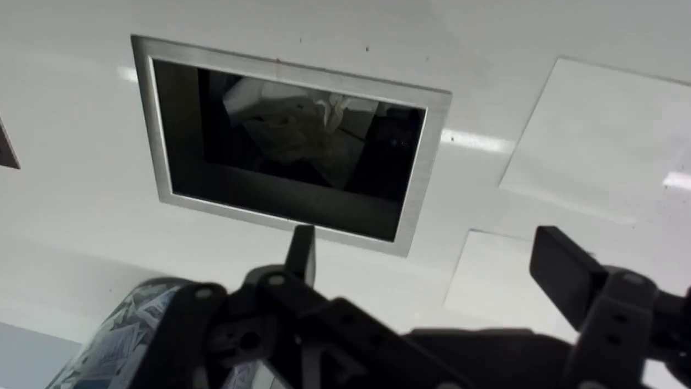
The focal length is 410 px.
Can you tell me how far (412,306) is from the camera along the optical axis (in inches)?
18.91

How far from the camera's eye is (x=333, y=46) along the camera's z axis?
33.0 centimetres

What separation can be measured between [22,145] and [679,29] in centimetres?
63.3

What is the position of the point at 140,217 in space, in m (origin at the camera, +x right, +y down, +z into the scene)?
(-0.251, 0.029, 0.499)

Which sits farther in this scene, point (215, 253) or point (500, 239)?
point (215, 253)

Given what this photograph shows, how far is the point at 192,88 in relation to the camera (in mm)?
450

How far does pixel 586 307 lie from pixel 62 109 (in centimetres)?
49.9

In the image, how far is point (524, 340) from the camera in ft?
0.31

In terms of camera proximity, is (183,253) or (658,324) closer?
(658,324)

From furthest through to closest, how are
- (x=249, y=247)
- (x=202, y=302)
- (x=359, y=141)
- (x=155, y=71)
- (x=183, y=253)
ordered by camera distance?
1. (x=359, y=141)
2. (x=183, y=253)
3. (x=249, y=247)
4. (x=155, y=71)
5. (x=202, y=302)

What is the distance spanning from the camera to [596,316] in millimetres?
91

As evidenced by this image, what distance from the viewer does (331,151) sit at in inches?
24.08

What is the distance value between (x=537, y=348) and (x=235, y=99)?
1.755 feet

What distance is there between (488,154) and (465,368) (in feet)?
0.97

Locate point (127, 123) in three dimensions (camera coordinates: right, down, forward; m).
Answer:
(-0.225, -0.073, 0.422)

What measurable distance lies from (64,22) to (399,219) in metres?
0.36

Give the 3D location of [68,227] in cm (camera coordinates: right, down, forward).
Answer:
(-36.8, 4.3, 54.0)

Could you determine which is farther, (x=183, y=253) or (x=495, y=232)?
(x=183, y=253)

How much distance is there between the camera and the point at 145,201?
0.48 meters

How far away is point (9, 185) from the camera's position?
0.52 meters

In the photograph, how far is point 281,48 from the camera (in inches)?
13.43

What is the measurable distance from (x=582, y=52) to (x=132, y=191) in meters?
0.47

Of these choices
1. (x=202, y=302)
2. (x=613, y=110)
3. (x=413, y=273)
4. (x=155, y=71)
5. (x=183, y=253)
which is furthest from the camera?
(x=183, y=253)
